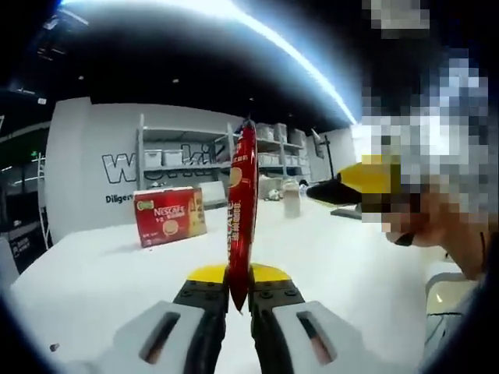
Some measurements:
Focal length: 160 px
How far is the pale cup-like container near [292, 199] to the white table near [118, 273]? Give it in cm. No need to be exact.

~68 centimeters.

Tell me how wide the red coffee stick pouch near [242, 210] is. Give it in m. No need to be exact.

~0.02 meters.

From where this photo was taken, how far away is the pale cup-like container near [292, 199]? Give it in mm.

~697 millimeters.

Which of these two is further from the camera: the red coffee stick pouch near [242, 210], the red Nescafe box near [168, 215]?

The red Nescafe box.

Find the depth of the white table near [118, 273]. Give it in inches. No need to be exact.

~10 inches.

